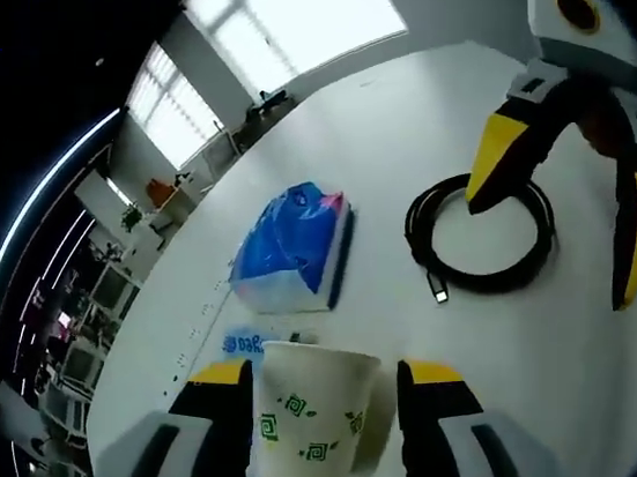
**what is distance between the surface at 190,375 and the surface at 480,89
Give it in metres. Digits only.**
0.691

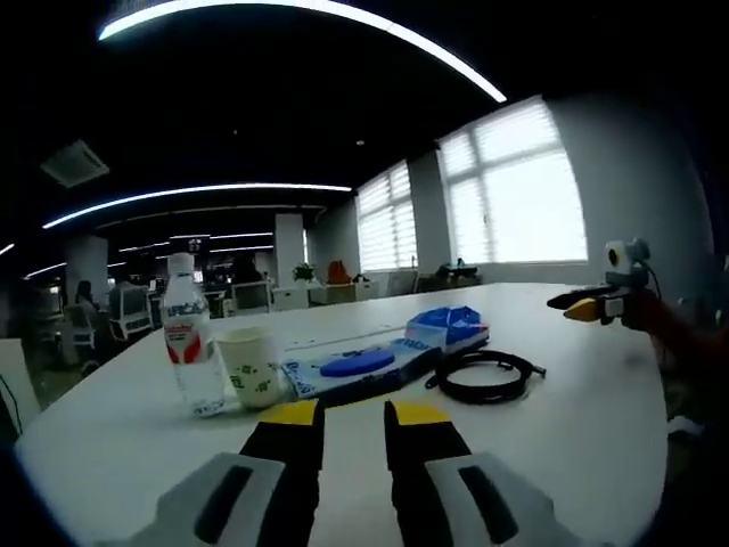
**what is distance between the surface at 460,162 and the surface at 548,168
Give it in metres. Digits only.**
1.215

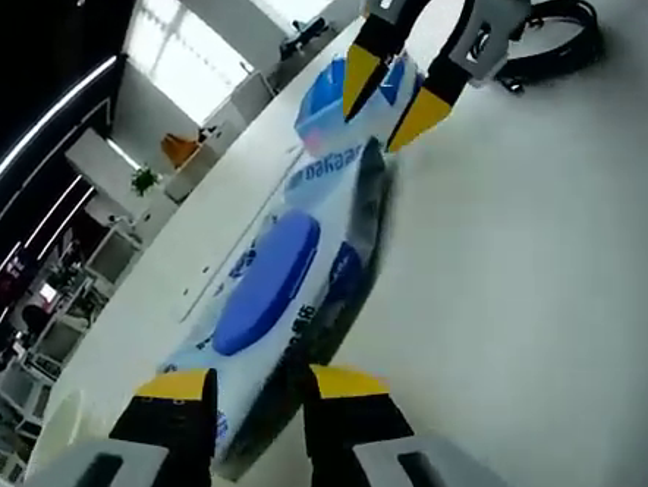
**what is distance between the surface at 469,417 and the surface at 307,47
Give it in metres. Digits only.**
2.372

